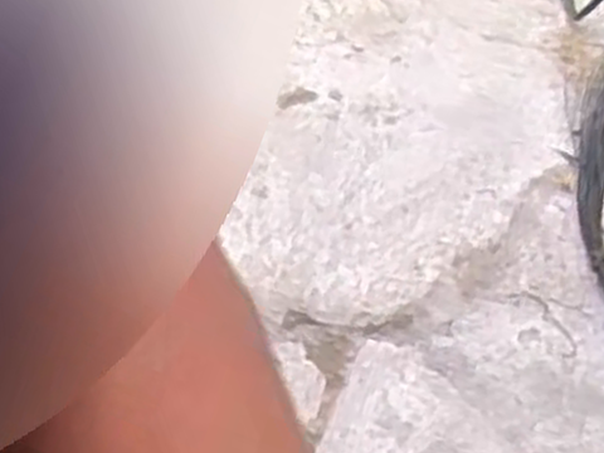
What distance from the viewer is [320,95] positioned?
823mm

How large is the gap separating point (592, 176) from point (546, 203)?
5.3 centimetres

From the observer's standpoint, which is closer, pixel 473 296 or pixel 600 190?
pixel 473 296

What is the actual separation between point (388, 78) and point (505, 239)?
0.606 ft

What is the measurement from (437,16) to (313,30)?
12.0 cm

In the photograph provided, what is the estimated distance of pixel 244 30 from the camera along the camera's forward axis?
0.85m

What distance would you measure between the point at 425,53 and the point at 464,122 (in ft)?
0.29

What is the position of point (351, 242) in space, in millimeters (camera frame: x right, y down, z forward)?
(37, 10, 725)

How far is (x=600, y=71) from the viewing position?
0.88m

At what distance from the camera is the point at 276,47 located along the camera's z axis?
859 millimetres

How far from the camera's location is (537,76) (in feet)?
2.83

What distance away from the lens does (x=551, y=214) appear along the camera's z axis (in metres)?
0.77

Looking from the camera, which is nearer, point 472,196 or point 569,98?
point 472,196

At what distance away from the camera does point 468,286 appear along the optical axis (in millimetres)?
715

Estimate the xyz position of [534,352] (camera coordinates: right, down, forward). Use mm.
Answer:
(157, 84, 689)

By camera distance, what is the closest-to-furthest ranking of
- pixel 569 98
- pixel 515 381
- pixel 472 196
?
pixel 515 381, pixel 472 196, pixel 569 98

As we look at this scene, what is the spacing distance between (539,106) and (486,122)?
5.7 cm

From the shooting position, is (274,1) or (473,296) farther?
(274,1)

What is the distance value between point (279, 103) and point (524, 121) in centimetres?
20.2

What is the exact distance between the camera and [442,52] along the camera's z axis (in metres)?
0.88

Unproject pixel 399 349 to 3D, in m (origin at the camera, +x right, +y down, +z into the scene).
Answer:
(0.066, 0.080, 0.676)

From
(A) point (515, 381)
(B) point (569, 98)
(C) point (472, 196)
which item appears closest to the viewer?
(A) point (515, 381)

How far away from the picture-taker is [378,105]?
825 mm
